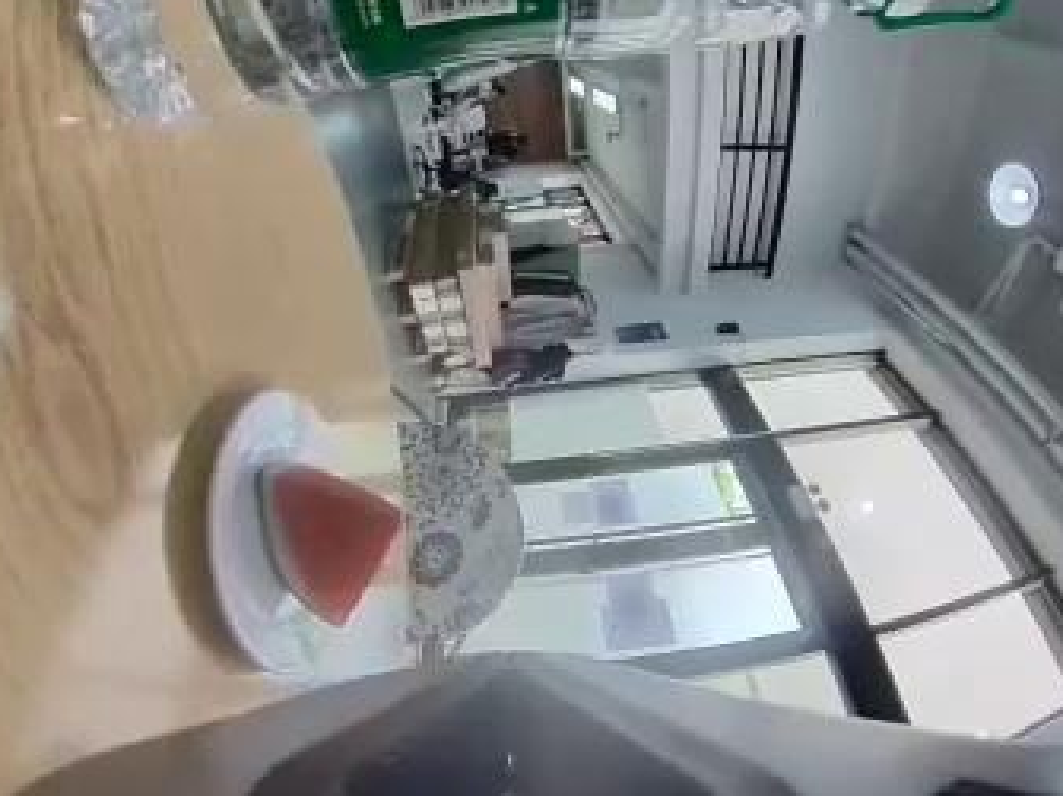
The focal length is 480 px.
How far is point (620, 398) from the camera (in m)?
3.83
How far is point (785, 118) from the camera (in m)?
3.48
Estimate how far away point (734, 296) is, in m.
4.13
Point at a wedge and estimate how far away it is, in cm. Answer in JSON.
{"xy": [337, 540], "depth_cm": 21.8}
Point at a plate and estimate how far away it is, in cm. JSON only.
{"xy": [226, 566], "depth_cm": 17.8}
